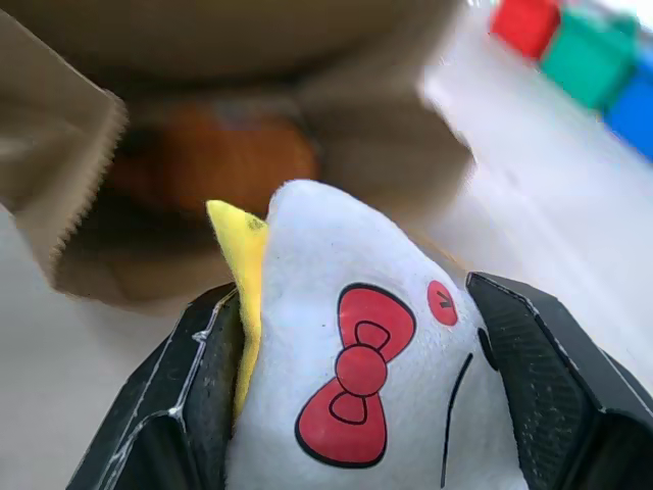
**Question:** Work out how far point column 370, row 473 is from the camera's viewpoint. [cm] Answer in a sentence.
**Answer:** In camera coordinates, point column 370, row 473 has a depth of 6.6 centimeters.

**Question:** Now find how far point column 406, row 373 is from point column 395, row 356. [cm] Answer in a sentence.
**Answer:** Point column 395, row 356 and point column 406, row 373 sit about 0.3 centimeters from each other.

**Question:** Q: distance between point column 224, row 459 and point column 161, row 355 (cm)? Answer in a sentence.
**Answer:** Measured in 3D, the distance from point column 224, row 459 to point column 161, row 355 is 2.1 centimeters.

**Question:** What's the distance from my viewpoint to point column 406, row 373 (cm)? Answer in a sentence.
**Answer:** Along the camera's viewing axis, point column 406, row 373 is 7.4 centimeters out.

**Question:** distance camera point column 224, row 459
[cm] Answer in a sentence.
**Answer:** The distance from the camera to point column 224, row 459 is 7.0 centimeters.

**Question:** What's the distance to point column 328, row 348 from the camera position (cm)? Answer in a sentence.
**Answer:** The camera sees point column 328, row 348 at a depth of 7.3 centimeters.

